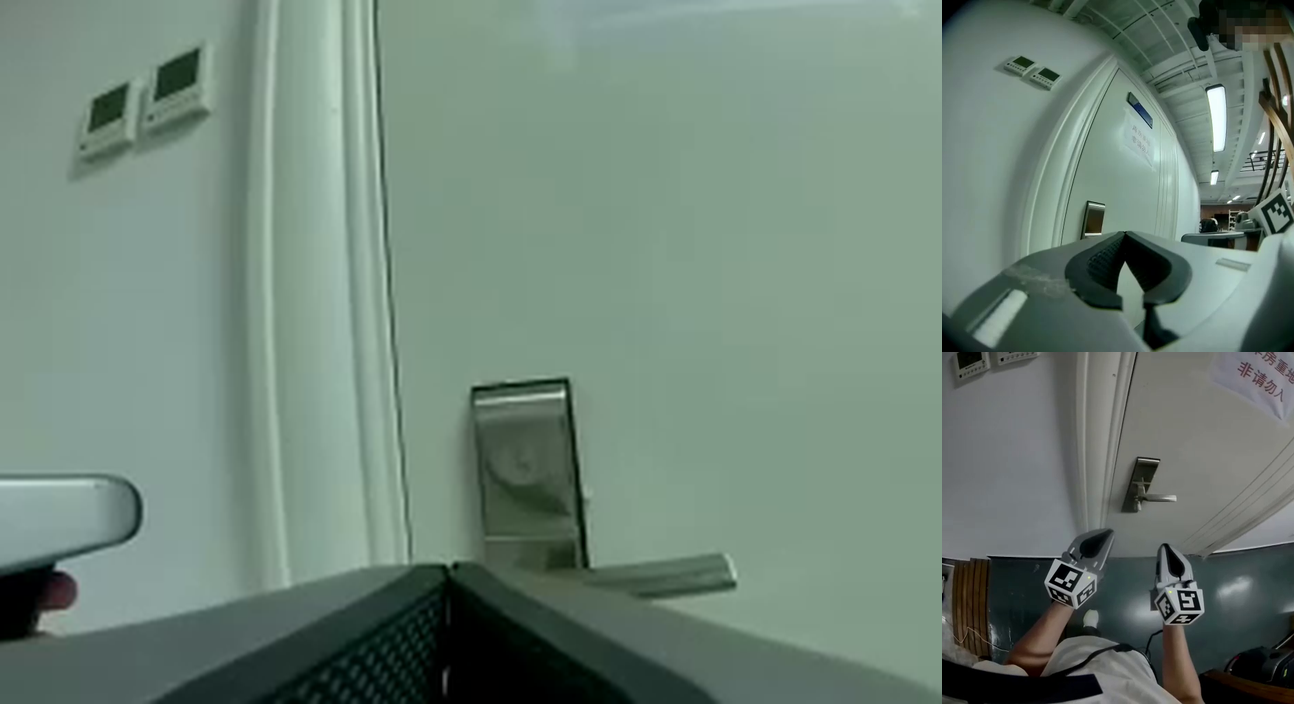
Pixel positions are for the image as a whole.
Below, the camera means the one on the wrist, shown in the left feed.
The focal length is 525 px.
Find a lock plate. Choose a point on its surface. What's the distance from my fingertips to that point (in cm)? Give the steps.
Where the fingertips would meet: pixel (418, 560), depth ≈ 10.7 cm
Lock plate: pixel (528, 468), depth ≈ 34.5 cm
Ahead = object depth - fingertip depth = 34.5 - 10.7 = 23.8 cm
Right of the fingertips ≈ 6.0 cm
Down from the fingertips ≈ 5.2 cm
Distance = √(ahead² + right² + down²) = √(23.8² + 6.0² + 5.2²) = 25.1 cm
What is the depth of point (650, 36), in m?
0.368
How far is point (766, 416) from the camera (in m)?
0.310
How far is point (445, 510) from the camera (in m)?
0.365
